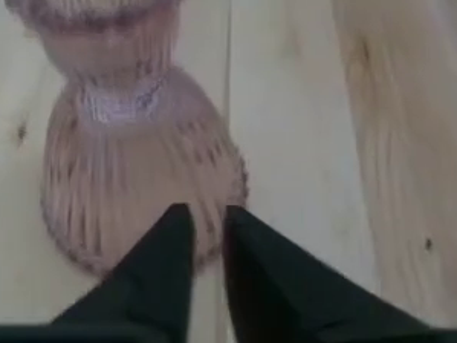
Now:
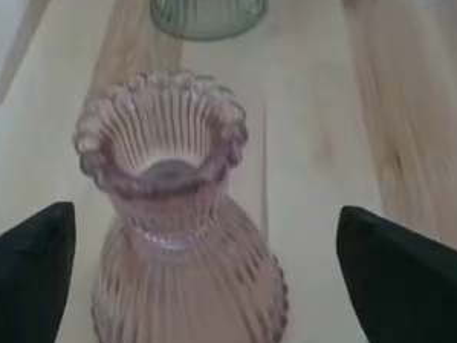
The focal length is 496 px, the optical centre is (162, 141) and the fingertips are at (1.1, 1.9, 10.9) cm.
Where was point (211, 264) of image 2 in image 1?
[164, 138]
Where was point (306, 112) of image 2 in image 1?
[273, 7]
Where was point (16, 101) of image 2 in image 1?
out of view
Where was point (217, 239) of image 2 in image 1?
[170, 111]
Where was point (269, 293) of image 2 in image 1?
[229, 179]
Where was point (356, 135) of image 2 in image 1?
[325, 30]
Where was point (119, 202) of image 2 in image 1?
[52, 45]
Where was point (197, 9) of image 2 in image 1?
out of view
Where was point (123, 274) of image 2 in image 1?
[69, 162]
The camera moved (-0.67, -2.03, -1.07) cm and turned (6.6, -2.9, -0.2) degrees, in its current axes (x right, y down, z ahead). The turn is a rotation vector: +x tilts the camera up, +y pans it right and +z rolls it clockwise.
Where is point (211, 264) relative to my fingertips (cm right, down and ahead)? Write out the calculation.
In image 1: (164, 138)
Lens distortion: small
Without the rotation = (164, 138) rotated by (-6.6, 2.9, 0.2) degrees = (189, 195)
Parallax in y = 195 − 264 = -69 px
Pixels from centre = 195 − 141 = 54 px
Depth = (focal length × move down − pixels from centre × move ahead) ÷ parallax = (496 × (-2.03) − 54 × (-1.07)) ÷ (-69) = (-1006.88 − (-57.78)) ÷ (-69) = -949.1 ÷ (-69) = 13.8 cm
Right of the camera = (x − centre x) × depth ÷ focal length = (211 − 162) × 13.8 ÷ 496 = 1.4 cm
Down from the camera = (y − centre y) × depth ÷ focal length = (264 − 141) × 13.8 ÷ 496 = 3.4 cm
From the fingertips = (right, down, depth) − fingertips = (1.4, 3.4, 13.8) − (1.1, 1.9, 10.9) = (0.3, 1.5, 2.9) cm
Between the fingers? no
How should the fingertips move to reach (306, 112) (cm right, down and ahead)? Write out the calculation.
In image 1: (273, 7)
Lens distortion: small
Without the rotation = (273, 7) rotated by (-6.6, 2.9, 0.2) degrees = (297, 66)
Parallax in y = 66 − 112 = -46 px
Pixels from centre = 66 − 141 = -75 px
Depth = (focal length × move down − pixels from centre × move ahead) ÷ parallax = (496 × (-2.03) − (-75) × (-1.07)) ÷ (-46) = (-1006.88 − 80.25) ÷ (-46) = -1087.13 ÷ (-46) = 23.6 cm
Right of the camera = (x − centre x) × depth ÷ focal length = (306 − 162) × 23.6 ÷ 496 = 6.9 cm
Down from the camera = (y − centre y) × depth ÷ focal length = (112 − 141) × 23.6 ÷ 496 = -1.4 cm
From the fingertips = (right, down, depth) − fingertips = (6.9, -1.4, 23.6) − (1.1, 1.9, 10.9) = (5.8, -3.3, 12.7) cm
Between the fingers? no
